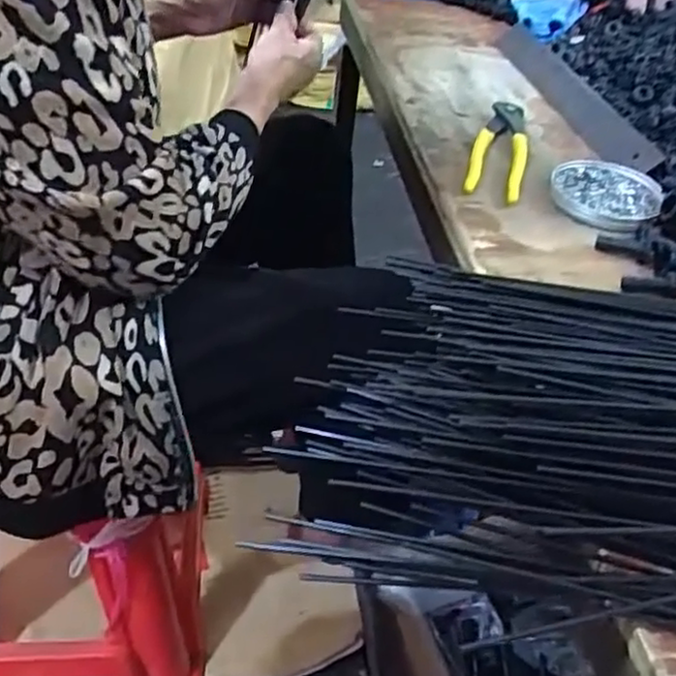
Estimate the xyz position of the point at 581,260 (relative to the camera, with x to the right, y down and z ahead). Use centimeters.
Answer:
(17.5, -5.6, 51.8)

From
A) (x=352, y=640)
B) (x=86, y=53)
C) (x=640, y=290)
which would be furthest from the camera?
(x=352, y=640)

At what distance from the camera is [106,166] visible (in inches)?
19.13

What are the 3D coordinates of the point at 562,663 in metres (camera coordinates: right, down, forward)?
(0.259, 0.377, 0.834)

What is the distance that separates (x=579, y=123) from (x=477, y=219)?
212 mm

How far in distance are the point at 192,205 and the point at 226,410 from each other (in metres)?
0.176

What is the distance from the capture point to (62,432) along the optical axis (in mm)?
571

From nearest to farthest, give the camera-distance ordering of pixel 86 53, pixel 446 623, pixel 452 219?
pixel 86 53 → pixel 452 219 → pixel 446 623

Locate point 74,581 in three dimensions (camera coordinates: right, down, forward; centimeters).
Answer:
(-38.0, 35.0, 103.8)

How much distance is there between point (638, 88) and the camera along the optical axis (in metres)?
0.716

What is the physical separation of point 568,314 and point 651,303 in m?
0.054

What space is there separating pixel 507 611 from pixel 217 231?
23.50 inches

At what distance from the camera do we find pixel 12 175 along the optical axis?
1.489 ft

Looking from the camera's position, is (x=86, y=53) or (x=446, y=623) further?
(x=446, y=623)

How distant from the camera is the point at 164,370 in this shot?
0.591 metres

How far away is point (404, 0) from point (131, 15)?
484mm

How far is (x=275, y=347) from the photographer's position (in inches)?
23.44

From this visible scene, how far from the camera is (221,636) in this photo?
40.46 inches

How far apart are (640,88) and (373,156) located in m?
1.412

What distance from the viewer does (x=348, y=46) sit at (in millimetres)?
957

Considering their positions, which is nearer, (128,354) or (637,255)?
(637,255)

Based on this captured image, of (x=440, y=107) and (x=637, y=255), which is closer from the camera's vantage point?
(x=637, y=255)

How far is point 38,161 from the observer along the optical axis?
0.462 m
